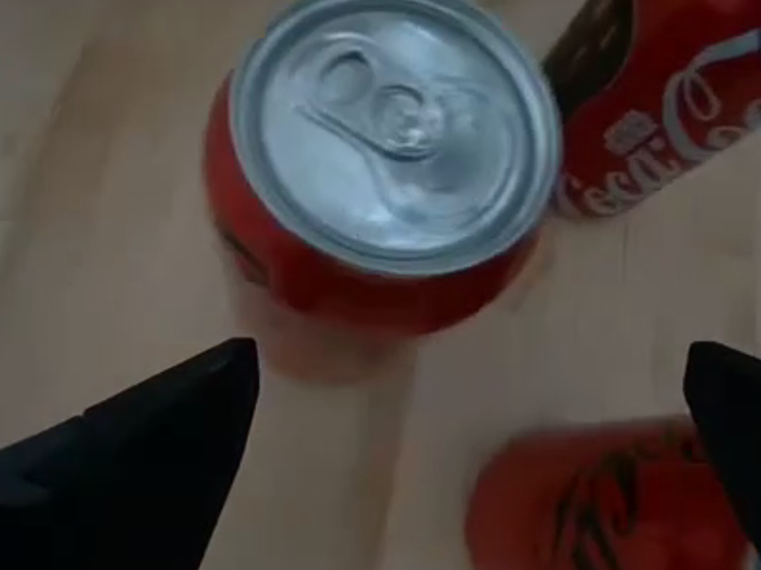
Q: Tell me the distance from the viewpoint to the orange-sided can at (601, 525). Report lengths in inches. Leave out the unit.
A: 4.9
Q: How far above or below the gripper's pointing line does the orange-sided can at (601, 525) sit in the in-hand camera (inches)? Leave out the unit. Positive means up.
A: -1.5
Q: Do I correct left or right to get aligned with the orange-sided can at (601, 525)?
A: right
